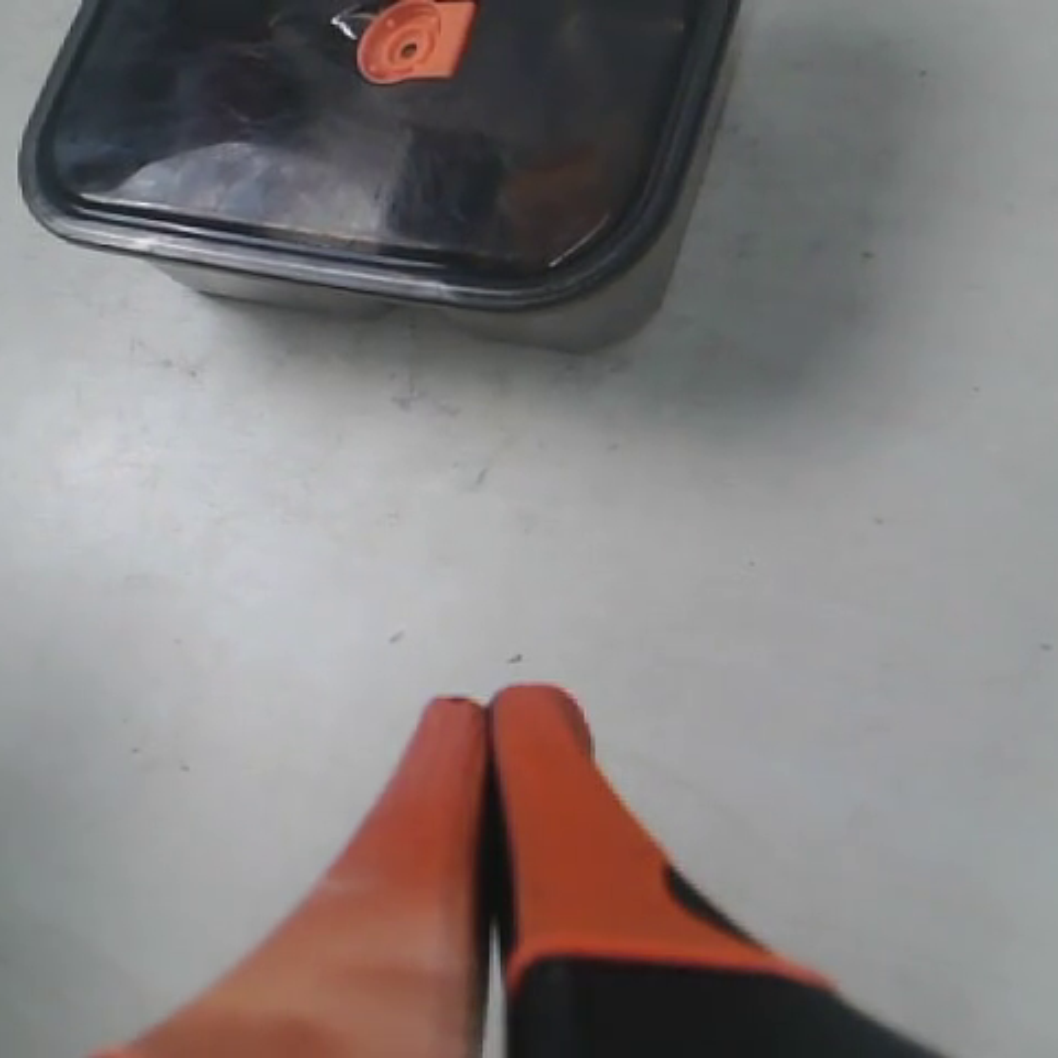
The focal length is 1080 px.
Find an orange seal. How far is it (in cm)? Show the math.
Position in the image: (413, 42)
Edges: (362, 41), (466, 41)
Apparent span = 466 − 362 = 104 px
True span ≈ 3.1 cm
Distance = focal length × true span ÷ apparent span = 1080 × 3.1 ÷ 104 = 32.2 cm
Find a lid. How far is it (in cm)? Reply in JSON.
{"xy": [468, 153], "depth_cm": 29.2}
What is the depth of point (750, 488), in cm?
31.2
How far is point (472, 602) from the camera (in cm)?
32.7
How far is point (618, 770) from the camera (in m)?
0.298
